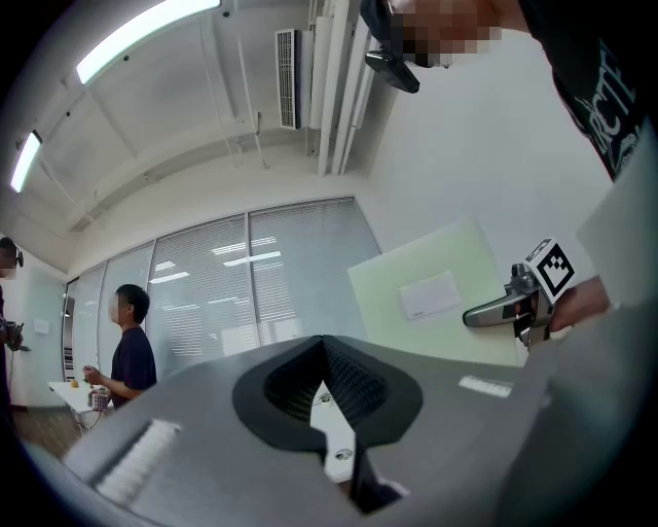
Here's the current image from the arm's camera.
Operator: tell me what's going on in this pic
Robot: it's a wide fisheye view of a white room with blinds behind glass, a black textured gripper in front, a pale green panel with a second gripper and a marker cube next to it, and people around the edges and background.
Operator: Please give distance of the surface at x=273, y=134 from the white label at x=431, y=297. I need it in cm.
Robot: 263.4 centimeters
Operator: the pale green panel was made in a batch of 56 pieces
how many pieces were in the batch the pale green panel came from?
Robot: 56 pieces
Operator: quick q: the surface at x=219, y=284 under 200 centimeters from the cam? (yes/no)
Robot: yes
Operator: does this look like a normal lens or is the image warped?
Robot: it's warped like a fisheye shot, with curved lines and dark corners.
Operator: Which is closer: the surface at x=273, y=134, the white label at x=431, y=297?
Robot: the white label at x=431, y=297
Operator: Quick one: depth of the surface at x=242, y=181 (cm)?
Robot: 159.5 centimeters
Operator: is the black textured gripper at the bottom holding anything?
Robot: it doesn't look like it's holding anything, there's just a light metal piece with screws showing in its opening.
